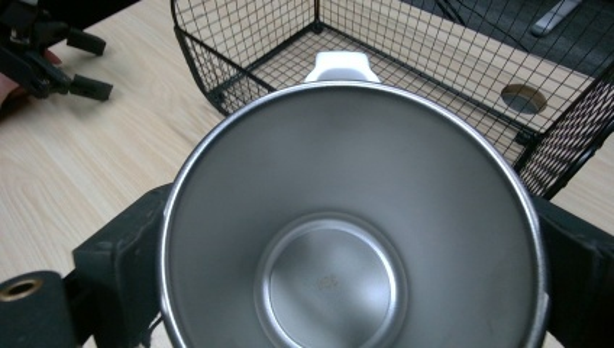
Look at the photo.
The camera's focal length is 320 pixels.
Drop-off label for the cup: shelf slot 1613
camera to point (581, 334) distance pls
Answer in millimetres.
Around 61 millimetres.
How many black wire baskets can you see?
There is one black wire basket.
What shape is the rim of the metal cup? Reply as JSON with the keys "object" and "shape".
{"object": "metal cup rim", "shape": "round"}
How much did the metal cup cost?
I can't tell the cup's price from this photo.
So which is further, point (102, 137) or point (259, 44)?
Point (259, 44).
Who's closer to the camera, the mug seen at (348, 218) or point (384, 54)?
The mug seen at (348, 218).
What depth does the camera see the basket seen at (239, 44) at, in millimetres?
Around 438 millimetres.
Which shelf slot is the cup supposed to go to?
The cup should go to shelf slot 1613.
